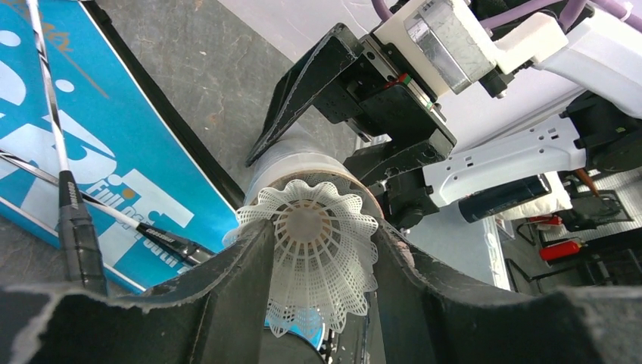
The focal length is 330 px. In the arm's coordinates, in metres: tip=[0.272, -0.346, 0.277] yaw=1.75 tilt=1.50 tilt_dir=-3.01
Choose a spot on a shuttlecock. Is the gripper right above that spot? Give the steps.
Shuttlecock: pixel (324, 249)
Where the gripper would land: (311, 230)
Error right in the image ≈ 0.007 m
Error up in the image ≈ -0.008 m
Image right, in the arm's axes = (cos(yaw), sin(yaw)) = (cos(1.75), sin(1.75)) = (-0.178, 0.984)
Image up, in the arm's axes = (-sin(yaw), cos(yaw)) = (-0.984, -0.178)
Move = error right × image right + error up × image up = 0.007 × (-0.178, 0.984) + (-0.008) × (-0.984, -0.178) = (0.007, 0.008) m
Goal = tip + move = (0.272, -0.346) + (0.007, 0.008) = (0.279, -0.338) m
Distance to move = √(0.007² + 0.008²) = 0.011 m
Lined up (within 0.02 m)? 0.011 < 0.02, so yes
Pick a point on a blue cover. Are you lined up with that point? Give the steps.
Blue cover: pixel (135, 168)
Where the gripper would land: (311, 230)
Error right in the image ≈ -0.075 m
Error up in the image ≈ 0.149 m
Image right, in the arm's axes = (cos(yaw), sin(yaw)) = (cos(1.75), sin(1.75)) = (-0.178, 0.984)
Image up, in the arm's axes = (-sin(yaw), cos(yaw)) = (-0.984, -0.178)
Move = error right × image right + error up × image up = -0.075 × (-0.178, 0.984) + 0.149 × (-0.984, -0.178) = (-0.133, -0.100) m
Goal = tip + move = (0.272, -0.346) + (-0.133, -0.100) = (0.139, -0.446) m
Distance to move = √((-0.133)² + (-0.100)²) = 0.166 m
Lined up (within 0.02 m)? 0.166 ≥ 0.02, so no
